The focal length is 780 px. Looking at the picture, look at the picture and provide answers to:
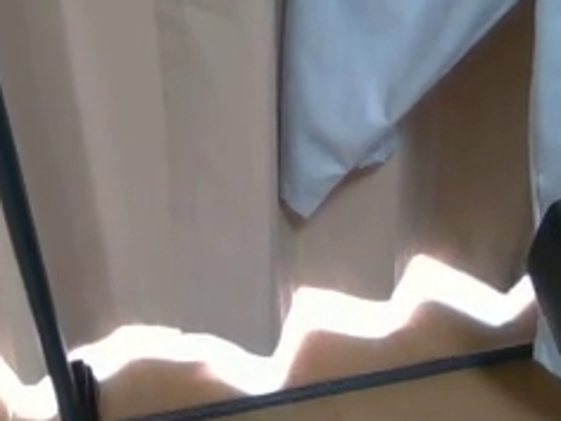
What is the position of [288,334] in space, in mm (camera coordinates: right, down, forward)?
(9, 166, 1044)

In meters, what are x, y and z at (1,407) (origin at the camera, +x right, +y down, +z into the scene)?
(-0.368, 0.259, 0.974)

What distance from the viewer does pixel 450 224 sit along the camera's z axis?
3.303ft

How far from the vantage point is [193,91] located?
0.775 metres

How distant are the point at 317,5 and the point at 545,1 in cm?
23.1

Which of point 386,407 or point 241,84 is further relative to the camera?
point 386,407

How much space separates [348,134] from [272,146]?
76 millimetres

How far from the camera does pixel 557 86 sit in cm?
62.0

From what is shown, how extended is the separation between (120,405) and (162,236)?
0.773ft

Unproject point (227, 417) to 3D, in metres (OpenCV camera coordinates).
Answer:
(-0.068, 0.258, 0.956)

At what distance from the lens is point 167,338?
40.26 inches

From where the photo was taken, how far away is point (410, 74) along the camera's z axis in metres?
0.732

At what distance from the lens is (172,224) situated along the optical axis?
908 millimetres

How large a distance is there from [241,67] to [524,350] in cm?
55.0

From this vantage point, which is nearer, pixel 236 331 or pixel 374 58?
pixel 374 58

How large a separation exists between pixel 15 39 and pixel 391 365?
1.993ft

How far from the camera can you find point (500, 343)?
3.413 ft

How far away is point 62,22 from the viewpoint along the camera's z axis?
767 mm

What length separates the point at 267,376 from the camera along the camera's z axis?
998mm

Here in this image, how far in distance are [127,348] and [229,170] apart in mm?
349
